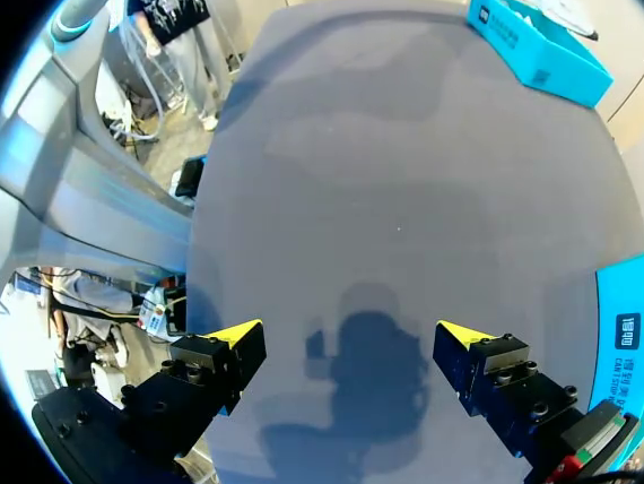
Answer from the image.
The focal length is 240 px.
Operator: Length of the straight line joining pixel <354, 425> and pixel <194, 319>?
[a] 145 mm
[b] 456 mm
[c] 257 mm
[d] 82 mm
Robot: c
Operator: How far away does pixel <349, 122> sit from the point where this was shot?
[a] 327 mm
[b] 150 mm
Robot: a
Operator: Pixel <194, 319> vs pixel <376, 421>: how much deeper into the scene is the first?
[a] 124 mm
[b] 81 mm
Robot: b
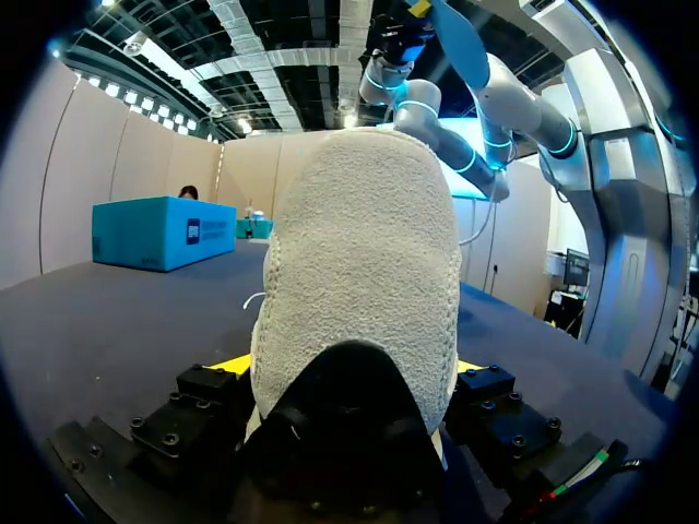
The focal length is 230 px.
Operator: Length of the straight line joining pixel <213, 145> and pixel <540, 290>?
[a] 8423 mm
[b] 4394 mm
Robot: b
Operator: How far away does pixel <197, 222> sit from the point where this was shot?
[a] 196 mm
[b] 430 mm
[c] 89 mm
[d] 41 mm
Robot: b
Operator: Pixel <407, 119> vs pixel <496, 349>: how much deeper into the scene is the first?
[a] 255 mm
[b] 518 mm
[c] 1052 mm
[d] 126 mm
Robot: a
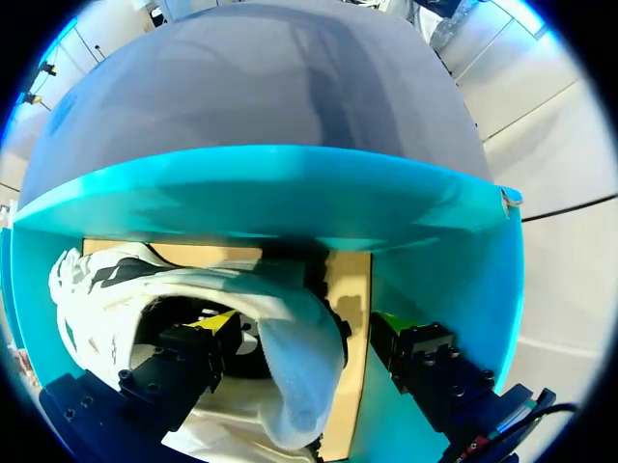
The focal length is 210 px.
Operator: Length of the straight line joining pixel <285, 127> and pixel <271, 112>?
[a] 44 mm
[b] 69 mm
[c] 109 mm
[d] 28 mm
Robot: d
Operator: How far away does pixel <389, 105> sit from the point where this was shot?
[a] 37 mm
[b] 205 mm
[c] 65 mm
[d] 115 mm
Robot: b
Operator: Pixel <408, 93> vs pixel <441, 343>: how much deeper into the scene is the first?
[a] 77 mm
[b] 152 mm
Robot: b
